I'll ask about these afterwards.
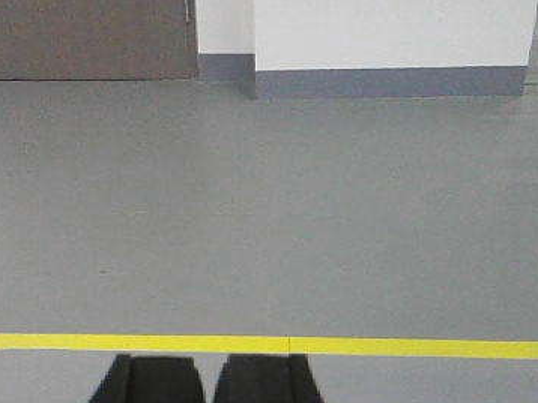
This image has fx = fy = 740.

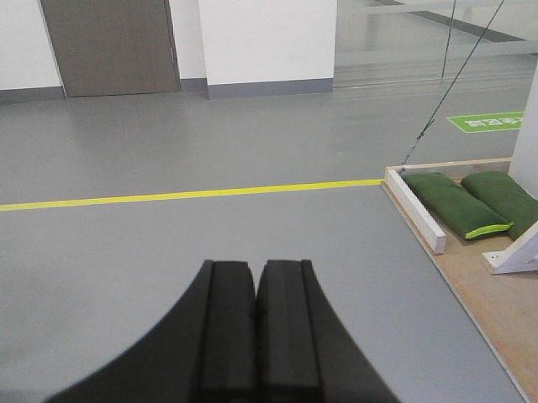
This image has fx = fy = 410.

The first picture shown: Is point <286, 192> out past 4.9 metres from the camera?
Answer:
No.
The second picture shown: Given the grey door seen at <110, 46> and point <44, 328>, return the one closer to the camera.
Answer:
Point <44, 328>, I think.
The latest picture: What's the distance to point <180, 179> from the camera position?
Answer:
2.05 metres, roughly.
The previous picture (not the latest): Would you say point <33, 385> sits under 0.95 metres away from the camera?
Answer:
No.
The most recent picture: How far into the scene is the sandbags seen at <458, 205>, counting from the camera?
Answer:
About 1.55 metres.
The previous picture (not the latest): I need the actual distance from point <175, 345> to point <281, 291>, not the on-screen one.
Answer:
Roughly 0.29 metres.
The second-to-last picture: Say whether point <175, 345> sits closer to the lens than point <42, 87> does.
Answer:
Yes.
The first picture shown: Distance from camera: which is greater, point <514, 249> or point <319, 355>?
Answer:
It would be point <514, 249>.
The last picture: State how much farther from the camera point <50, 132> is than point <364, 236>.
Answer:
It's 1.12 metres deeper.
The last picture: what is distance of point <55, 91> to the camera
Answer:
Its depth is about 3.30 metres.
